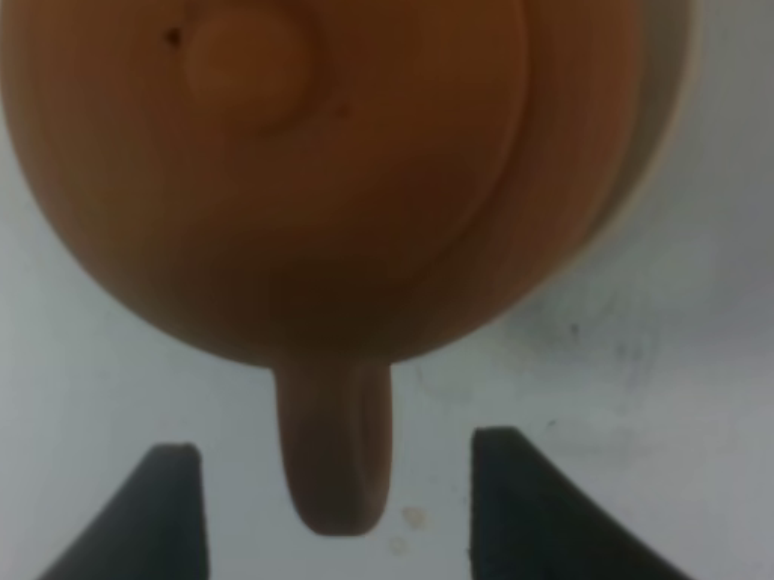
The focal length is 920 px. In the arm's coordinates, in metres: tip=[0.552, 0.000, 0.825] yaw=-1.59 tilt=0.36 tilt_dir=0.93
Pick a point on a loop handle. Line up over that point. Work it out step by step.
Loop handle: pixel (337, 449)
Spot straight below the gripper: (326, 455)
Offset right in the image ~ 0.002 m
Offset up in the image ~ 0.001 m
Image right, in the arm's axes = (cos(yaw), sin(yaw)) = (cos(-1.59), sin(-1.59)) = (-0.019, -1.000)
Image up, in the arm's axes = (-sin(yaw), cos(yaw)) = (1.000, -0.019)
Move = offset right * image right + offset up * image up = 0.002 * (-0.019, -1.000) + 0.001 * (1.000, -0.019) = (0.001, -0.002) m
New position = tip + move = (0.552, 0.000) + (0.001, -0.002) = (0.553, -0.002) m
Length of the move = sqrt(0.001**2 + (-0.002)**2) = 0.002 m
Already lined up (within 0.02 m)? 0.002 < 0.02, so yes
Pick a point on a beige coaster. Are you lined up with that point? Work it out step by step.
Beige coaster: pixel (666, 80)
Spot straight below the gripper: (326, 455)
Offset right in the image ~ 0.045 m
Offset up in the image ~ 0.051 m
Image right, in the arm's axes = (cos(yaw), sin(yaw)) = (cos(-1.59), sin(-1.59)) = (-0.019, -1.000)
Image up, in the arm's axes = (-sin(yaw), cos(yaw)) = (1.000, -0.019)
Move = offset right * image right + offset up * image up = 0.045 * (-0.019, -1.000) + 0.051 * (1.000, -0.019) = (0.050, -0.046) m
New position = tip + move = (0.552, 0.000) + (0.050, -0.046) = (0.602, -0.046) m
Length of the move = sqrt(0.050**2 + (-0.046)**2) = 0.068 m
Lined up (within 0.02 m)? 0.068 >= 0.02, so no
